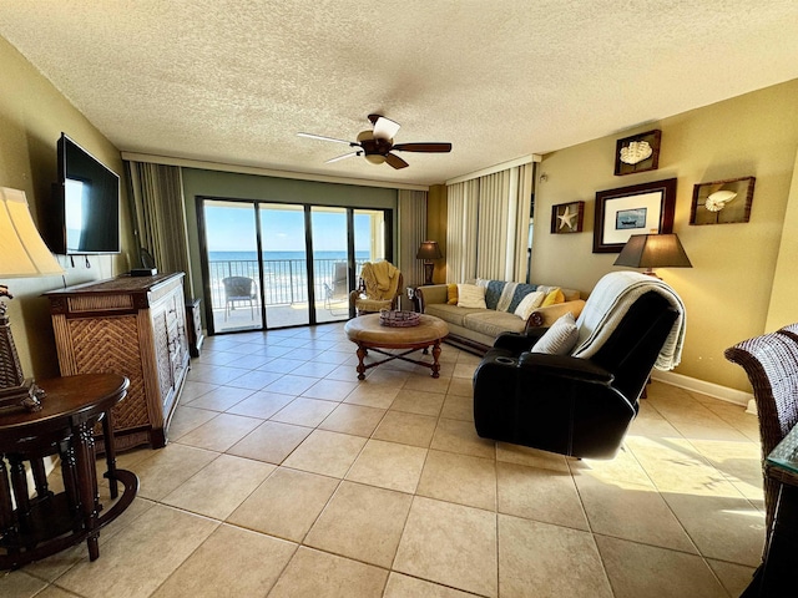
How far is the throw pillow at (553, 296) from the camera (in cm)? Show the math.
Opposite edges: (540, 304), (564, 297)
True size ≈ 27.4 cm
Size in the image = √((564 − 540)² + (304 − 297)²) = 25 px
Focal length ≈ 320 px
Distance = focal length × true size ÷ size in the image = 320 × 27.4 ÷ 25 = 350.7 cm
